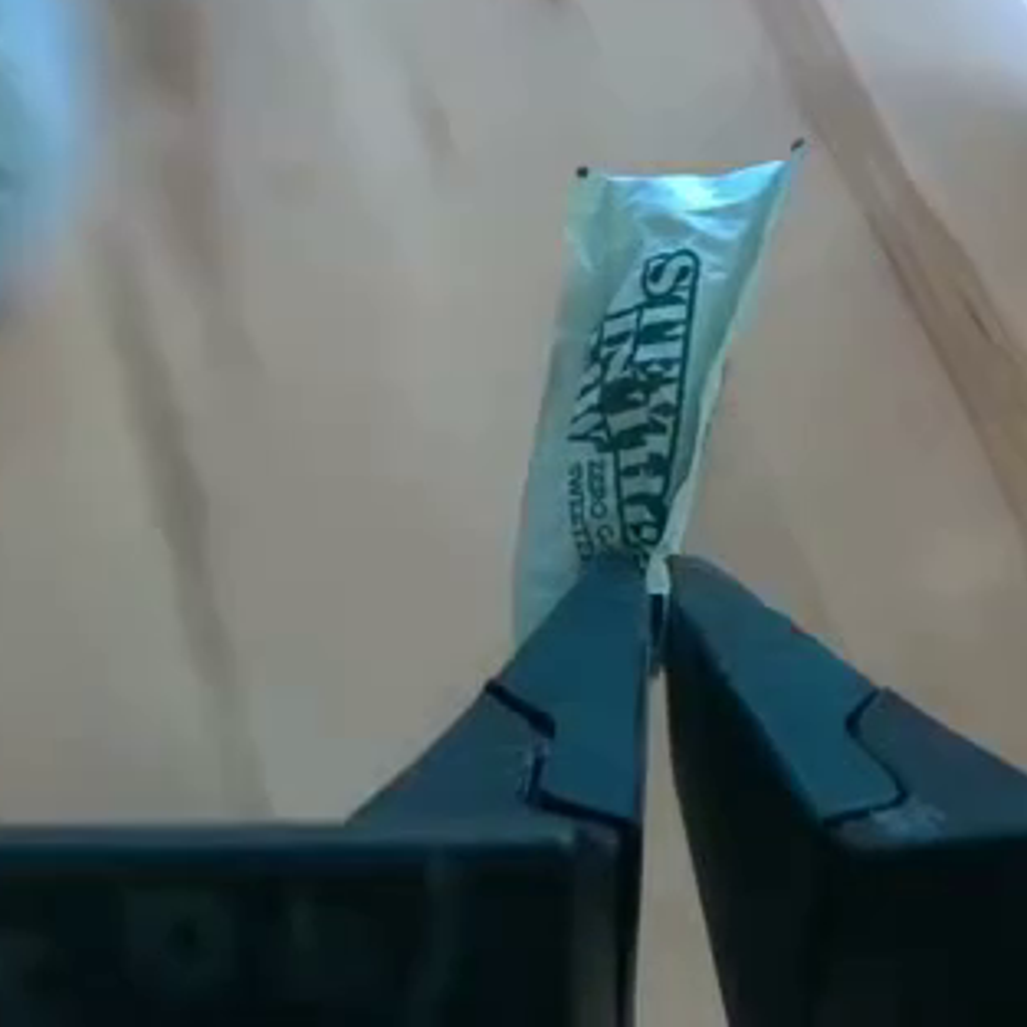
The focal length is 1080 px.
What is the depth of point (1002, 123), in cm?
19.2
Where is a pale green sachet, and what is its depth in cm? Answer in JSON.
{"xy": [664, 234], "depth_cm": 11.1}
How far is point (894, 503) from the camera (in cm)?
16.6
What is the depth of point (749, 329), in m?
0.17
